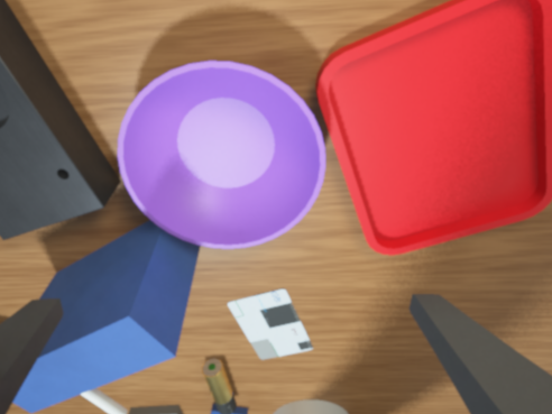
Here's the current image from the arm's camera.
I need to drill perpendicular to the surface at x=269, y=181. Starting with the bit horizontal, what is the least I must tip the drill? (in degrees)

51

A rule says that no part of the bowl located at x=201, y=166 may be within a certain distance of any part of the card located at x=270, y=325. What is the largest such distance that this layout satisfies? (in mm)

87

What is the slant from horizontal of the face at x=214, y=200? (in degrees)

41

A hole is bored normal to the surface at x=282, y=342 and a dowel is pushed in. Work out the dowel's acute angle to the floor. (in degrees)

90

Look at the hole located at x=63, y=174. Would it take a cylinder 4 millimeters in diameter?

yes

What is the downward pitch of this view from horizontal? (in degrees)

57

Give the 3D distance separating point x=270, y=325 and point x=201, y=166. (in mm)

173

